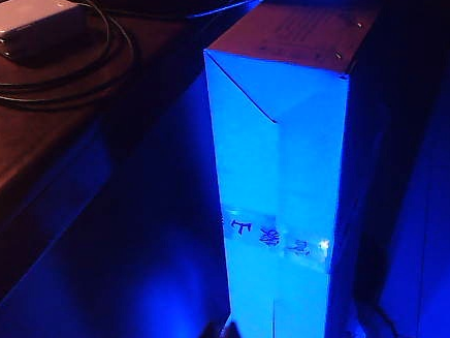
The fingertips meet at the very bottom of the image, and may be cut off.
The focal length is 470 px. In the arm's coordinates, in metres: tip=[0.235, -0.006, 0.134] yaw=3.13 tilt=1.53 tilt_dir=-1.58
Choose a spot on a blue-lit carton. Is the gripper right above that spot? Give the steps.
Blue-lit carton: pixel (286, 212)
Spot straight below the gripper: below the picture
Offset right in the picture ≈ 0.011 m
Offset up in the picture ≈ 0.255 m
Picture right, in the arm's axes = (cos(yaw), sin(yaw)) = (cos(3.13), sin(3.13)) = (-1.000, 0.012)
Picture up, in the arm's axes = (-sin(yaw), cos(yaw)) = (-0.012, -1.000)
Move = offset right × picture right + offset up × picture up = 0.011 × (-1.000, 0.012) + 0.255 × (-0.012, -1.000) = (-0.014, -0.255) m
Goal = tip + move = (0.235, -0.006) + (-0.014, -0.255) = (0.221, -0.261) m
Length of the move = √((-0.014)² + (-0.255)²) = 0.255 m
Lined up (within 0.02 m)? 0.255 ≥ 0.02, so no
